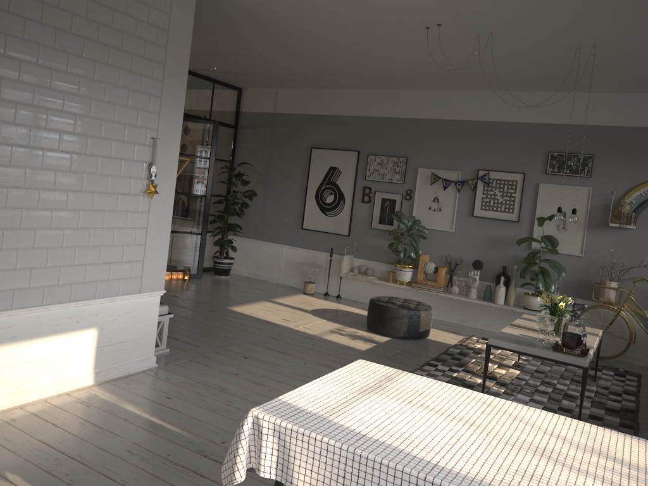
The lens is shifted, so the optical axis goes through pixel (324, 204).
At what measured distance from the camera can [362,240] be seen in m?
7.95

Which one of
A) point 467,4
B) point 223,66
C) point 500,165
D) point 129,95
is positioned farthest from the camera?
point 223,66

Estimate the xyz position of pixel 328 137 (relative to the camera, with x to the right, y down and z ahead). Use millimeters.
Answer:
(61, -994, 8292)

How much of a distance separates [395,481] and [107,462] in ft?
6.34

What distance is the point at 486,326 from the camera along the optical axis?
7023 mm

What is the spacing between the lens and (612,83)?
19.6ft

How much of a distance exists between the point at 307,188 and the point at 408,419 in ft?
21.8

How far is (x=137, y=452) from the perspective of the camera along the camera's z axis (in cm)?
299

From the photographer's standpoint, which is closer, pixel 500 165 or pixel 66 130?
pixel 66 130

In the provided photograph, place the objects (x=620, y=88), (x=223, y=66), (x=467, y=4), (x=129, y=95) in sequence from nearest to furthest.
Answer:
(x=129, y=95)
(x=467, y=4)
(x=620, y=88)
(x=223, y=66)

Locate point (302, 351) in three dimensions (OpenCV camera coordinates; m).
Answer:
(-0.20, 1.36, 5.18)

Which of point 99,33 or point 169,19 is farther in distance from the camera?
point 169,19

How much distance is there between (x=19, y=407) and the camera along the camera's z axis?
3.35m

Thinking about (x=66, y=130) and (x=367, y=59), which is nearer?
(x=66, y=130)

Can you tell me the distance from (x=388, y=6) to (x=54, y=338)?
3.38 meters

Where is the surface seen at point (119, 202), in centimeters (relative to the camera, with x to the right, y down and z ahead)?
(-141, -2, 386)

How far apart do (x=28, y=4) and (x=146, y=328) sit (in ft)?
7.73

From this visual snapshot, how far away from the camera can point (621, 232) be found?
20.8ft

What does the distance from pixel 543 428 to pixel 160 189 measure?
3107 mm

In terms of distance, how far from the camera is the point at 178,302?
6.56 metres

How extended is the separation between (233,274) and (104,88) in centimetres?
563

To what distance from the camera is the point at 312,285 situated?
26.2 ft

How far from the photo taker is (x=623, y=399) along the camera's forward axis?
4.81 meters
